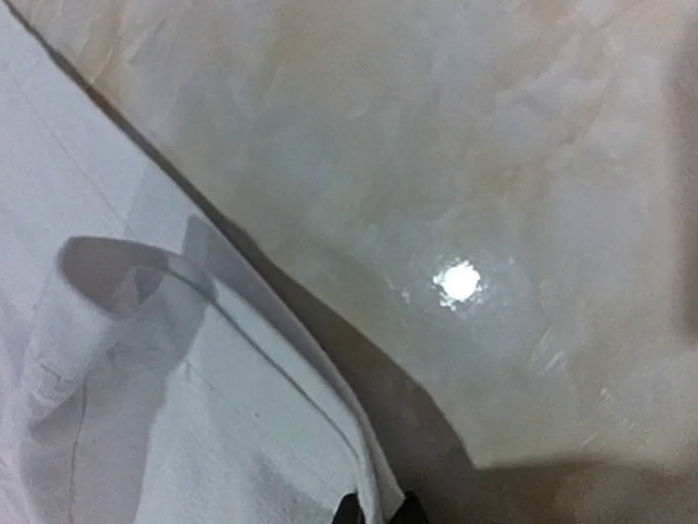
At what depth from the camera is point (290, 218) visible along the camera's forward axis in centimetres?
10.3

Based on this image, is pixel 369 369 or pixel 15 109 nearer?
pixel 369 369

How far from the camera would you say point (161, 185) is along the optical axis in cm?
12.0

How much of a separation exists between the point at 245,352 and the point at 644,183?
3.32 inches

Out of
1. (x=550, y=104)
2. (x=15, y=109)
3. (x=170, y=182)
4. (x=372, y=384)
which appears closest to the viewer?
(x=550, y=104)

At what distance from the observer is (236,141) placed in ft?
0.356

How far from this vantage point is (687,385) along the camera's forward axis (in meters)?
0.068

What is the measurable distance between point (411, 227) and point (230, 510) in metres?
0.082

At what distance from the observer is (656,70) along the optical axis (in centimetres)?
6.6

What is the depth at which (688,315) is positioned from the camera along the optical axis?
67 mm

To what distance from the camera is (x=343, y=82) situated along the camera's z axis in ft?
0.310

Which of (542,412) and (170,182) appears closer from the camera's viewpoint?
(542,412)

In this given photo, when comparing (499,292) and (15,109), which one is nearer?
(499,292)

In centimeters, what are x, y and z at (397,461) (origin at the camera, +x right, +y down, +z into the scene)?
(0.9, 4.0, 9.5)

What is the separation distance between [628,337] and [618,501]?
31 millimetres

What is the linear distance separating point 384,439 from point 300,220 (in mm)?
48

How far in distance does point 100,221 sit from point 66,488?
9.8 centimetres

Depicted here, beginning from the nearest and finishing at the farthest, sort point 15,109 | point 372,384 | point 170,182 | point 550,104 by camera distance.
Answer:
point 550,104, point 372,384, point 170,182, point 15,109

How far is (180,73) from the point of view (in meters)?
0.117

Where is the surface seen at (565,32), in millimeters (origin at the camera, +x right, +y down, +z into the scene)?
(36, -39, 73)

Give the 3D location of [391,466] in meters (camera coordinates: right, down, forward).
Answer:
(0.008, 0.041, 0.095)

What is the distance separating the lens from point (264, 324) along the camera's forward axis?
0.103m

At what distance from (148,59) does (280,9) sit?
4.6cm
